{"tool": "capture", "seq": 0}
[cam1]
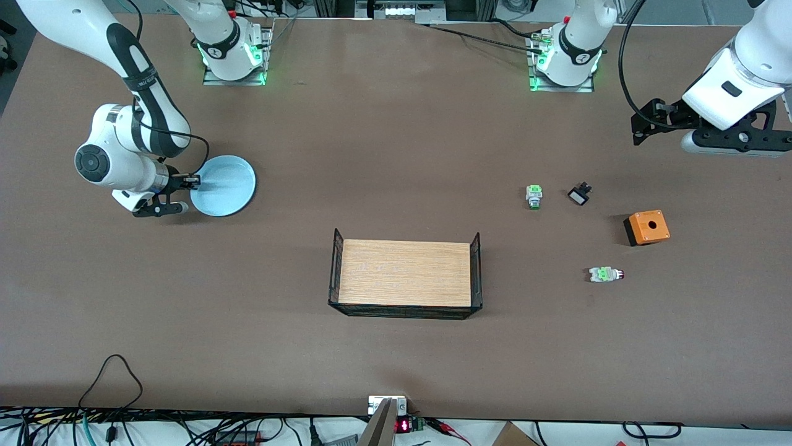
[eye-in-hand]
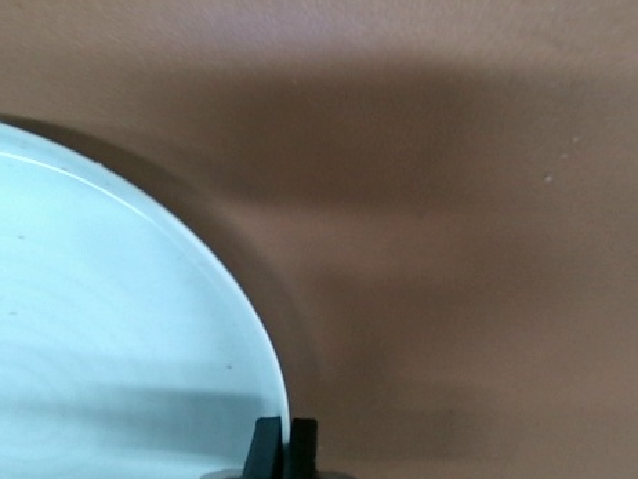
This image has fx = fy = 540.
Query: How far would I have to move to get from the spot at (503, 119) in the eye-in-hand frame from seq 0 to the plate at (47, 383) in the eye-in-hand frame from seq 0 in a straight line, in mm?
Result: 151mm
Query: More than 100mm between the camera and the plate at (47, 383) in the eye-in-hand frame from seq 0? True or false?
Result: true
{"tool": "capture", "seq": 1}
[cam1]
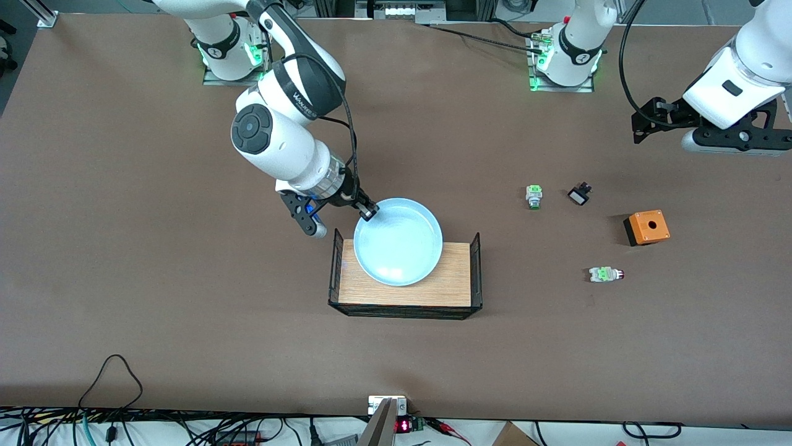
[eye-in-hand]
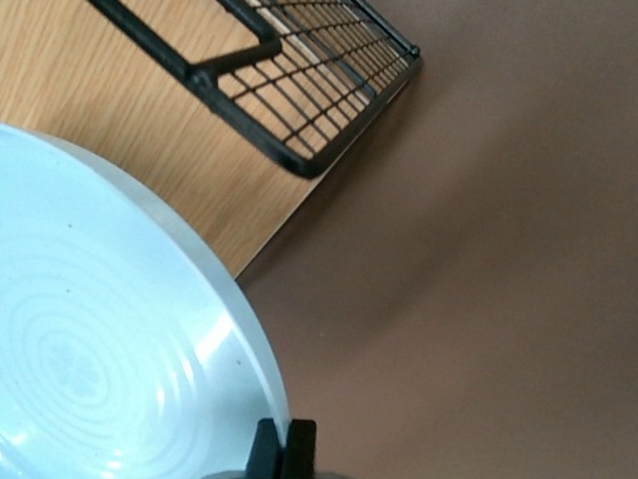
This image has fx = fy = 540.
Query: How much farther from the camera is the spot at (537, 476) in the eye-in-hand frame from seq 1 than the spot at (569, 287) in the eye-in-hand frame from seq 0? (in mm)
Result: 287mm
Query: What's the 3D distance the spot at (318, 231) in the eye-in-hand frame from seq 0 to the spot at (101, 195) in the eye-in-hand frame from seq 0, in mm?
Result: 57mm
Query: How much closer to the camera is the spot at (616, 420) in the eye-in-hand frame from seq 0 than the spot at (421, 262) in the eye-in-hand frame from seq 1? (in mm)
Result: 223mm
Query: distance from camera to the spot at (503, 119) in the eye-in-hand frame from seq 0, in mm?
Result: 131mm
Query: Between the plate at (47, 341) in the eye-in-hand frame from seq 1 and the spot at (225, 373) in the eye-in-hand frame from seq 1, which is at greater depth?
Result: the plate at (47, 341) in the eye-in-hand frame from seq 1
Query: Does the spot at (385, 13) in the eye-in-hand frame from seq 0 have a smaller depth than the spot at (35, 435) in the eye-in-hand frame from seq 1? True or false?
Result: true
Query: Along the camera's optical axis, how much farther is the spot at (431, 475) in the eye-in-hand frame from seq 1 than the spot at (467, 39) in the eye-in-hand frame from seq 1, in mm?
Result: 143mm
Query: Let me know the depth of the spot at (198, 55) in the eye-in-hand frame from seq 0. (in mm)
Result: 130mm
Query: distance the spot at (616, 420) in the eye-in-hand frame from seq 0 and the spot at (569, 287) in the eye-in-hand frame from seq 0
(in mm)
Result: 50mm
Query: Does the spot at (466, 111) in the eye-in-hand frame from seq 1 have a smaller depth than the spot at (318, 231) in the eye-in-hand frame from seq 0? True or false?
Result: false
